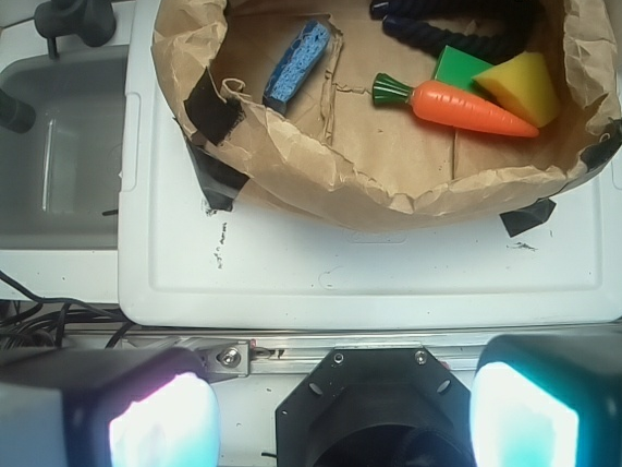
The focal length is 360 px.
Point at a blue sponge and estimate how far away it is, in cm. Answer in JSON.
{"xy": [297, 62], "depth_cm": 26.5}
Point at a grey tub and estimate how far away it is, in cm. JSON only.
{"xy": [55, 152], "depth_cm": 31.0}
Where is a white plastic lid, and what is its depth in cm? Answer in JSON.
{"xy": [381, 272], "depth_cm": 28.3}
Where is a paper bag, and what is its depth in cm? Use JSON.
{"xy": [327, 172], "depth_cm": 16.0}
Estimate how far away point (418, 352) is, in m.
0.264
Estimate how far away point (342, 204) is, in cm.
16.8
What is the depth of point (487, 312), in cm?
27.9
